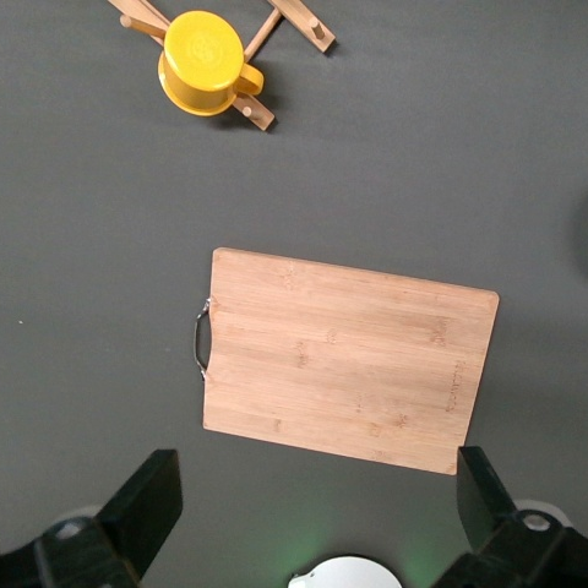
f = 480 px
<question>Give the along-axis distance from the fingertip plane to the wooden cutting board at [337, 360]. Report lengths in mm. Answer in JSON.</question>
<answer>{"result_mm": 403}</answer>
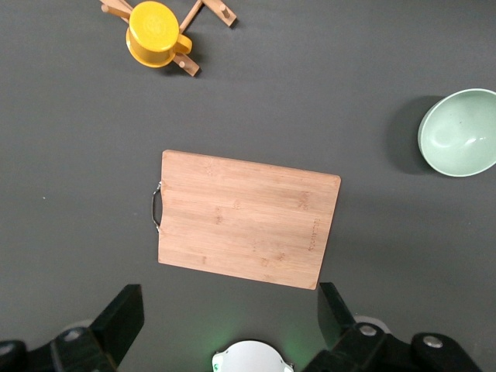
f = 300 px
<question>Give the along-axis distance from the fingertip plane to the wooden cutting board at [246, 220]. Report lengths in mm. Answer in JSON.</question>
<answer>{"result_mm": 414}</answer>
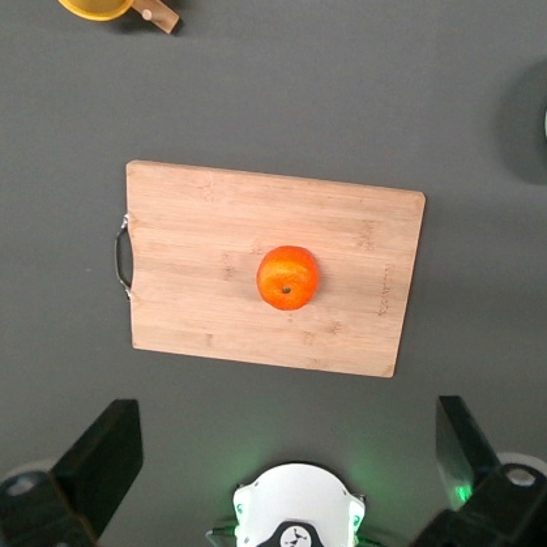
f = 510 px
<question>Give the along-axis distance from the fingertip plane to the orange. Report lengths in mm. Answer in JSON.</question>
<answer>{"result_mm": 371}</answer>
